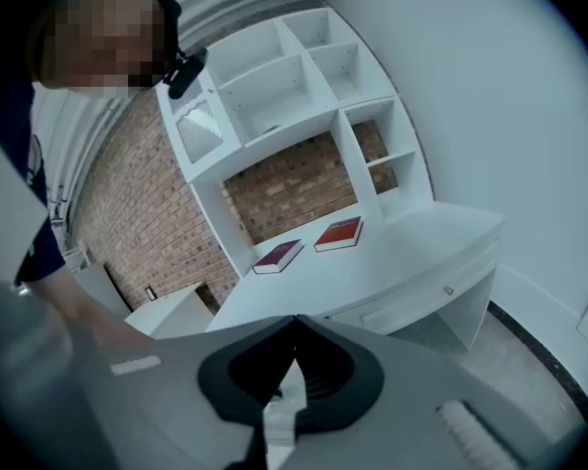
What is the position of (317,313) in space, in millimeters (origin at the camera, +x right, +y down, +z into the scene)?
(52, 176, 318)

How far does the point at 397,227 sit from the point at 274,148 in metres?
0.66

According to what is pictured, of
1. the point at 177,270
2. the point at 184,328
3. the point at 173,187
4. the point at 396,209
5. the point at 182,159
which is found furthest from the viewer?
the point at 177,270

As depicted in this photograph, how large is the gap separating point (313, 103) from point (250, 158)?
1.450 feet

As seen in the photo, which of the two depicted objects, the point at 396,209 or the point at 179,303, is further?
the point at 179,303

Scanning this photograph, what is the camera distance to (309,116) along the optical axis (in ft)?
1.67

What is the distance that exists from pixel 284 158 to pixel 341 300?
0.80 m

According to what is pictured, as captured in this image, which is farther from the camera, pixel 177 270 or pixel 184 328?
pixel 177 270

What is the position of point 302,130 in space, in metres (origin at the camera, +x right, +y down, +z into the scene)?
(0.034, -0.469, 0.611)

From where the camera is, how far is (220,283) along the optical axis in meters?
1.09

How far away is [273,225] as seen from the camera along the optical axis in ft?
3.12

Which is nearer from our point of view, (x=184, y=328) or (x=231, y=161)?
(x=231, y=161)

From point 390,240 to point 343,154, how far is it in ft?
1.62

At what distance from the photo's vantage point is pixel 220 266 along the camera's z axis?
105.2 cm

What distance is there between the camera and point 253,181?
0.88m

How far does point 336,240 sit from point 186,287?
128.9cm

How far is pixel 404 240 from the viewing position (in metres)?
0.42

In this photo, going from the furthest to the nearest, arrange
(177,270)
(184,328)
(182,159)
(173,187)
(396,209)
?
(177,270)
(173,187)
(184,328)
(396,209)
(182,159)

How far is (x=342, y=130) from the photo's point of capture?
0.57 meters

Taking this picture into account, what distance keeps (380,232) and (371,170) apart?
1.620 feet

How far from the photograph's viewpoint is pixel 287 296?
0.43 meters

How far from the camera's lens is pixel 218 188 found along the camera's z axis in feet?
2.66

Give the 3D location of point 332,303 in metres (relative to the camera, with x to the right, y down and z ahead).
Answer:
(0.088, 0.157, 0.328)
